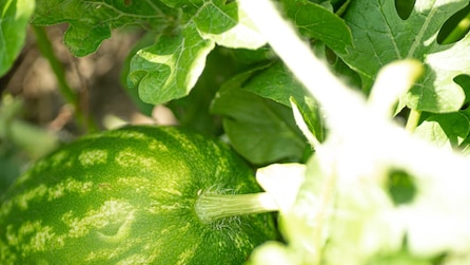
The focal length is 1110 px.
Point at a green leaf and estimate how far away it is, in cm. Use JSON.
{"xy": [258, 124], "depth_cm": 53.7}
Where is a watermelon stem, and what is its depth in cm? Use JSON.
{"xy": [232, 205], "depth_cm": 45.8}
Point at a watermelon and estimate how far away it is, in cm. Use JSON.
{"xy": [123, 258], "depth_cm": 45.5}
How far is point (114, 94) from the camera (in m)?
0.711
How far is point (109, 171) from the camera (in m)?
0.472
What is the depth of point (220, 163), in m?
0.488
